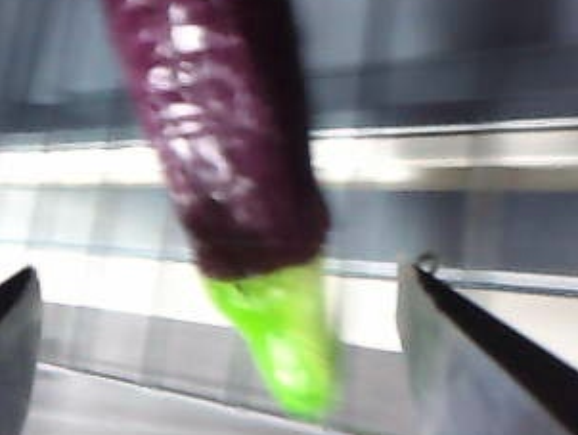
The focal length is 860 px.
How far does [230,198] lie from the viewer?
5.51 inches

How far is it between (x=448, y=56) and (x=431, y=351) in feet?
0.345

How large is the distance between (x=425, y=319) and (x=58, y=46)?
0.217m

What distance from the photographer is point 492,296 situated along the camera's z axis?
210mm

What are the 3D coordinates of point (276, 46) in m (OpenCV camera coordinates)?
(-0.002, -0.027, 0.135)

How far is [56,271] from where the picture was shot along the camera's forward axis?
0.325 meters

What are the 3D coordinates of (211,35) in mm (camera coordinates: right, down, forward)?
(-12, -29, 133)

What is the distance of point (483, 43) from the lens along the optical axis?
0.203m

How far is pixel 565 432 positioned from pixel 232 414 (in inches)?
7.22

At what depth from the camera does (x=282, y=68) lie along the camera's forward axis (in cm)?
13.6

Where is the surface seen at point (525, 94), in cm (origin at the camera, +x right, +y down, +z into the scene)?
(5.3, -2.8, 19.5)

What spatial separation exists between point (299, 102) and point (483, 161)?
76 mm

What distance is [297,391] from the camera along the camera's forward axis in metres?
0.153

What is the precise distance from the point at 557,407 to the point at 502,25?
125mm

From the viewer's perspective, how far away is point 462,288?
0.210 meters

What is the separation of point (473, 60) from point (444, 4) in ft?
0.058

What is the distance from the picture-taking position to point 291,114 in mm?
138

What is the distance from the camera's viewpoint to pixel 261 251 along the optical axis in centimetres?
14.2
